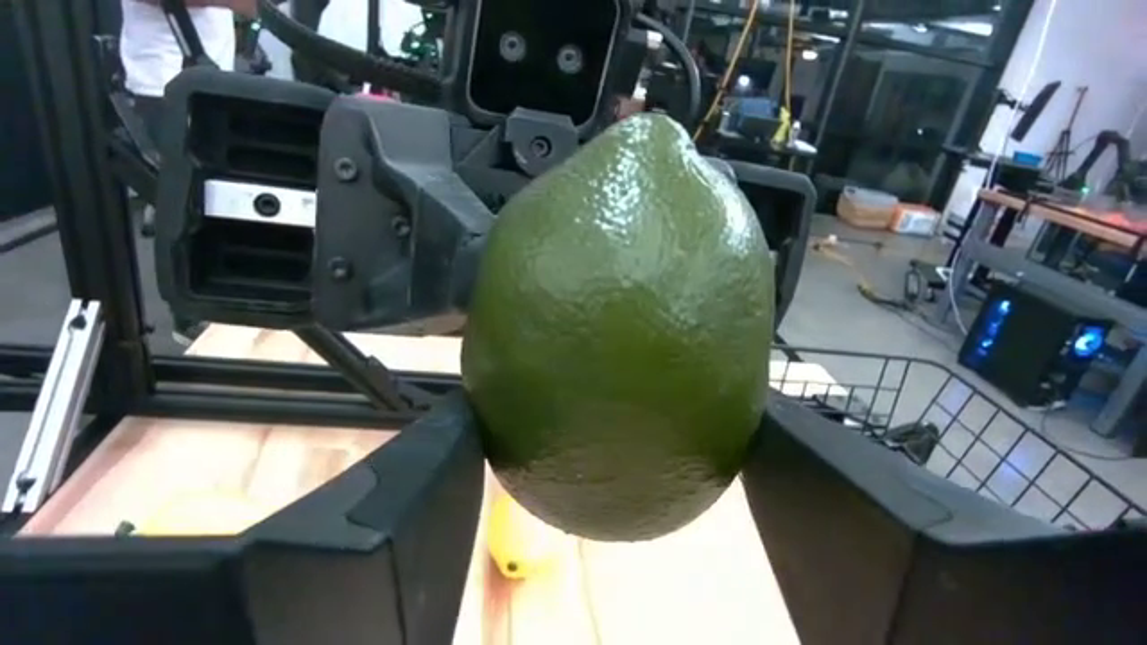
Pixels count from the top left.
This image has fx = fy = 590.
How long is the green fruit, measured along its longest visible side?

6.9cm.

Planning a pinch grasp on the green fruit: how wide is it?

4.6cm.

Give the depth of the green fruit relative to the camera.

8.0cm.

